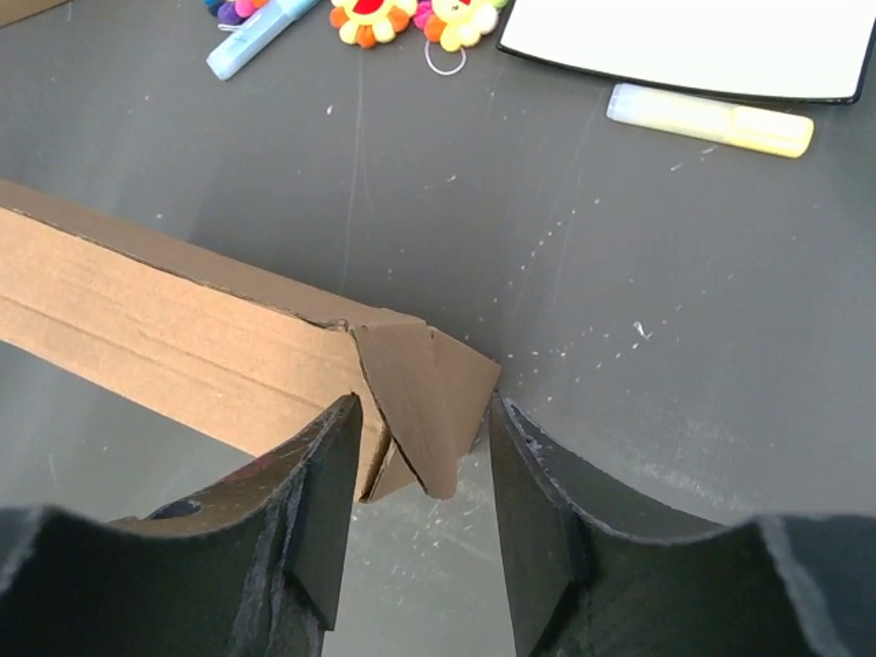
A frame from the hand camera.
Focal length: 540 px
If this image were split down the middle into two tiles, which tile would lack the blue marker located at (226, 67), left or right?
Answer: right
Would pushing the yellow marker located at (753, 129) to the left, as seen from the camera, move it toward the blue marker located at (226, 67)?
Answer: yes
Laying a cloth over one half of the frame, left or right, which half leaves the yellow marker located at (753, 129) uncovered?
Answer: left
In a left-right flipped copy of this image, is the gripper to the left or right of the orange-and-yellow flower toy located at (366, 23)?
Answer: left
